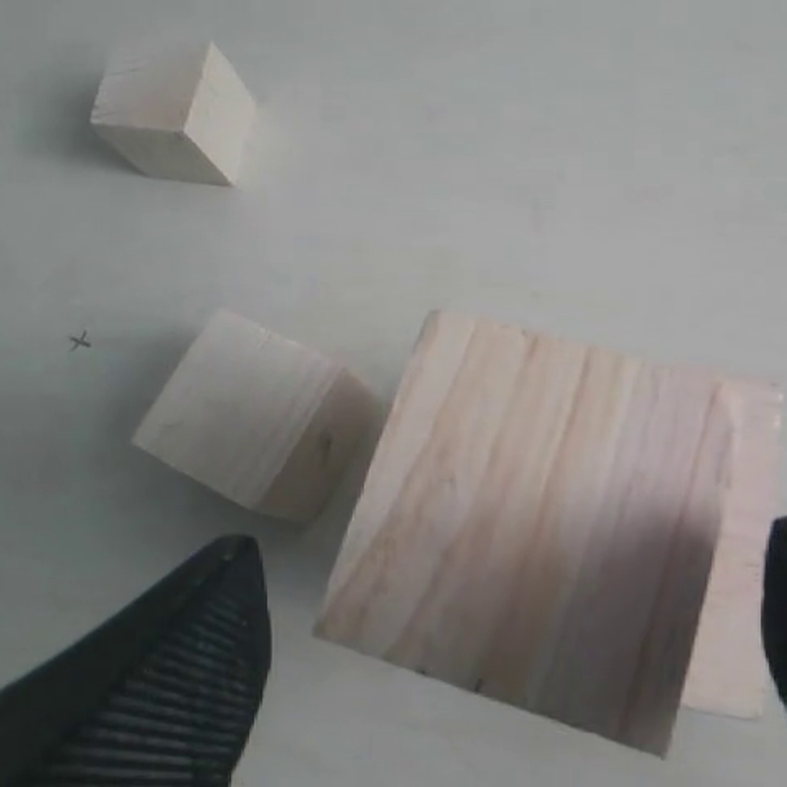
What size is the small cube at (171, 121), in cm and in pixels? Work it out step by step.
Physical size ≈ 5.2 cm
Opposite edges: (164, 178), (182, 45)
Size in the image = √((182 − 164)² + (178 − 45)²) = 134 px
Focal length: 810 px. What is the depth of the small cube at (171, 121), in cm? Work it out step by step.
Depth = focal length × physical size / size in the image = 810 × 5.2 / 134 = 31.4 cm
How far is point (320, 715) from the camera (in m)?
0.266
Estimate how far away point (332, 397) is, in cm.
25.0
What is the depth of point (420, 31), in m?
0.337
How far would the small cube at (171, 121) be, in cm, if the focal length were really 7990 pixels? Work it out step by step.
Depth = focal length × physical size / size in the image = 7990 × 5.2 / 134 = 310.1 cm
